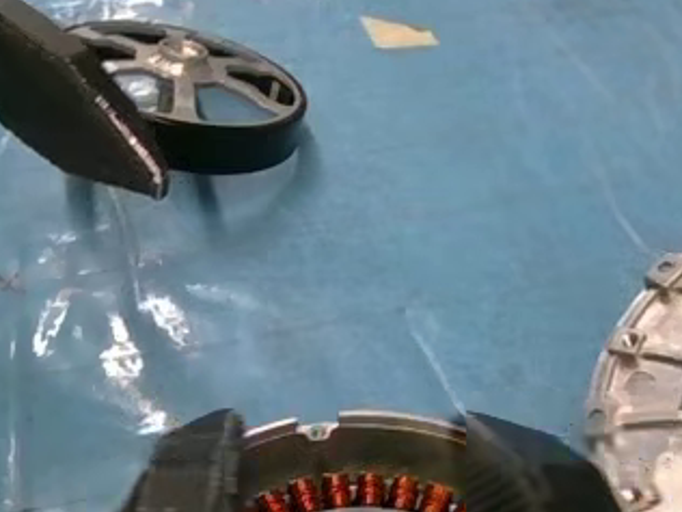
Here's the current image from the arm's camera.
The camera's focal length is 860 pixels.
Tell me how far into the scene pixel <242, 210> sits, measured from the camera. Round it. 10 inches, roughly.
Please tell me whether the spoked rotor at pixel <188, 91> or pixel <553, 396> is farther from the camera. The spoked rotor at pixel <188, 91>, by depth.
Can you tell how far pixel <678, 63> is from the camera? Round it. It's 14 inches away.
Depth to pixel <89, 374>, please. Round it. Maybe 8 inches.
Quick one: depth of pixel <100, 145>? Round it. Roughly 7 inches.
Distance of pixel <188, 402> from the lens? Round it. About 8 inches.
